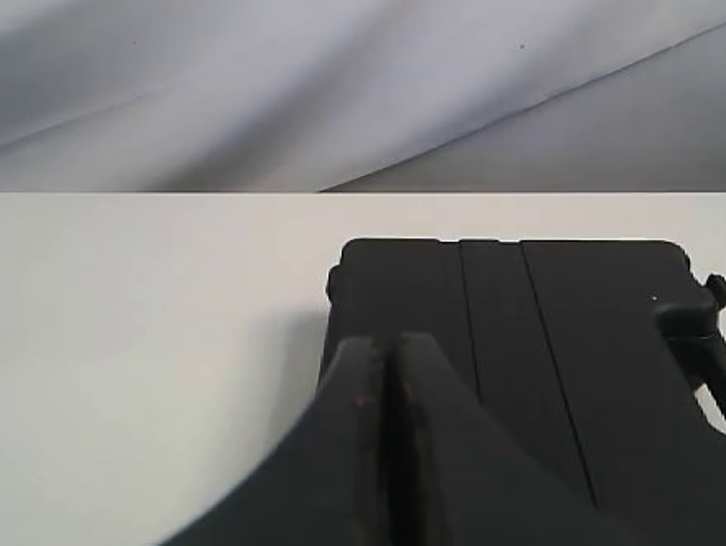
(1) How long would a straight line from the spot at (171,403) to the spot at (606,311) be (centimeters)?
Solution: Around 24.1 centimeters.
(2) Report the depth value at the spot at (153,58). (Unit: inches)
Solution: The spot at (153,58) sits about 34.7 inches away.
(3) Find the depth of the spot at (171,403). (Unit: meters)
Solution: 0.461 meters, roughly.
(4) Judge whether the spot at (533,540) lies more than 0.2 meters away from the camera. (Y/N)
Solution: N.
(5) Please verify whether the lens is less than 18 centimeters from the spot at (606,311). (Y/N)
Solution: N.
